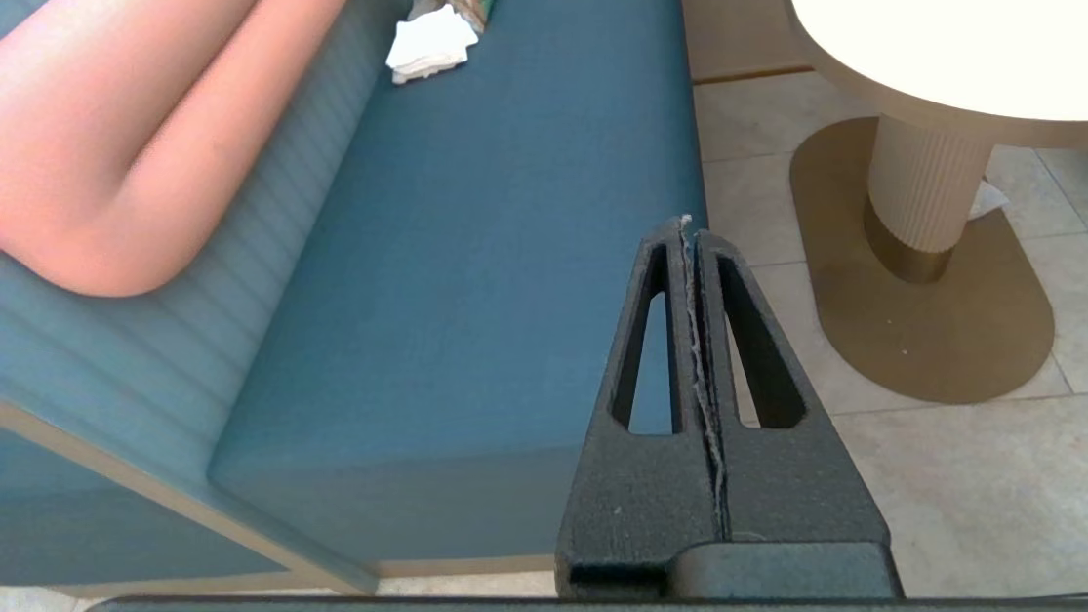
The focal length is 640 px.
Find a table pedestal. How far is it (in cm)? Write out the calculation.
Pixel: (930, 296)
Edge pixels: (814, 297), (1009, 226)
Size in the image = √((1009 − 814)² + (297 − 226)²) = 208 px
Actual size ≈ 41.3 cm
Depth = focal length × actual size / size in the image = 640 × 41.3 / 208 = 127.1 cm
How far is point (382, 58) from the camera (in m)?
1.121
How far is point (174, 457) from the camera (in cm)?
60.8
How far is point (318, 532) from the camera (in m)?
0.764
